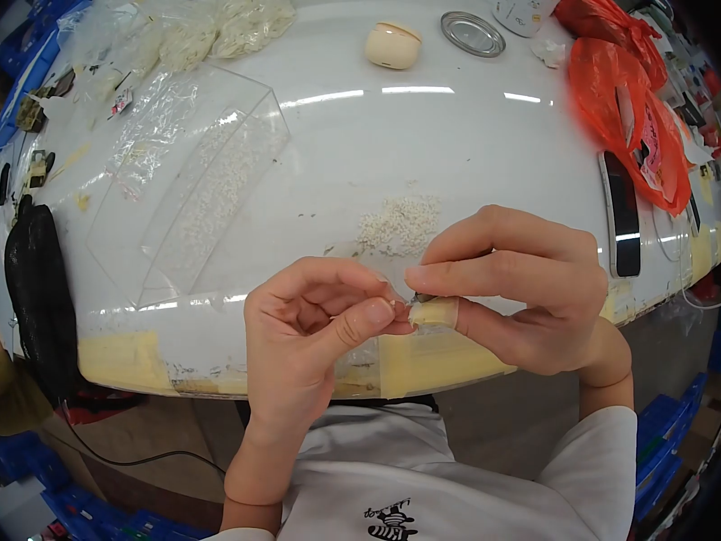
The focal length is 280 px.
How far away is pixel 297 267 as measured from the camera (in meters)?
0.134

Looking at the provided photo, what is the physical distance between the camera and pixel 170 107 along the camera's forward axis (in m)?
0.195

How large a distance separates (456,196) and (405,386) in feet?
0.542

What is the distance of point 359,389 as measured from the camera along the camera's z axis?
0.709 feet

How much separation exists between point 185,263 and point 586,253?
276 millimetres

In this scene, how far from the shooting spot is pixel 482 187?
0.714 ft

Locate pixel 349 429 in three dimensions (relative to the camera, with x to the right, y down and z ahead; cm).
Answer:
(-1.1, 20.5, 31.6)

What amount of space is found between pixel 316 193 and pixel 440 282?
0.144 metres

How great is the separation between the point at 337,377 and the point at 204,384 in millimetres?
128

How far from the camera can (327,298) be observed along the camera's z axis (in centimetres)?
15.6

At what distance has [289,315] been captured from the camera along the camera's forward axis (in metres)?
0.147

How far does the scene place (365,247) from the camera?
0.216m

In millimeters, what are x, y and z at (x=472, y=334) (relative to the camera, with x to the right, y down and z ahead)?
(51, 28, 116)

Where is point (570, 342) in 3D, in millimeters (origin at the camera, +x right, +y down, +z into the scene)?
(96, 32, 96)

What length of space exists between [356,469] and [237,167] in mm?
323

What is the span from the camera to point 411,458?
286mm

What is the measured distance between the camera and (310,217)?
215 mm

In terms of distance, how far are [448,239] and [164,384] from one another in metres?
0.282
